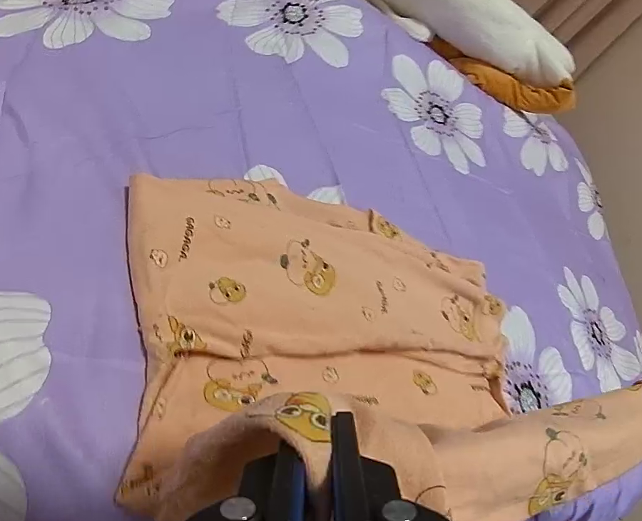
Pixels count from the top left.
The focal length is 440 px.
The actual distance between the spot at pixel x=640, y=237 and the spot at pixel x=380, y=257 is close to one hundred twenty-seven centimetres.
The camera depth at the spot at pixel x=640, y=237 is one hundred eighteen centimetres.
Measured point to point, the spot at pixel x=400, y=408 and the spot at pixel x=208, y=59 are forty-four centimetres apart.
